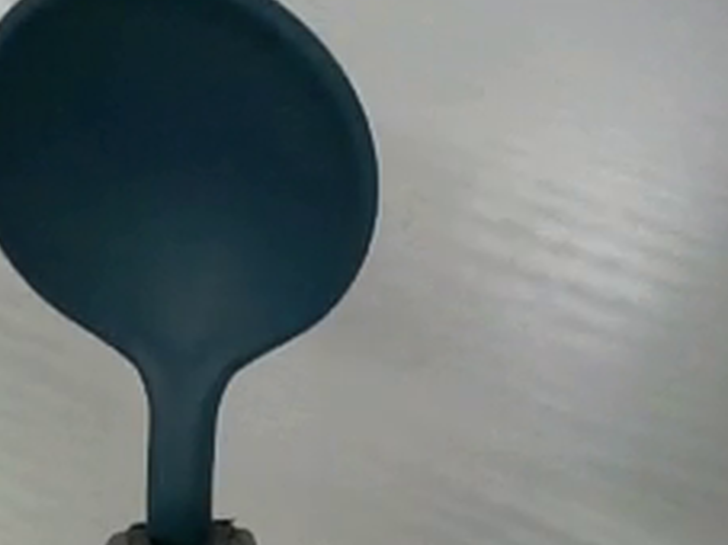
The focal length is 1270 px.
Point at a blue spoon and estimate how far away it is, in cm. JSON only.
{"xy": [168, 142], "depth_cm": 12.7}
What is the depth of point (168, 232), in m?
0.131
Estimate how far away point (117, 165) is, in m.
0.128
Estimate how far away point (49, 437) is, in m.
0.225
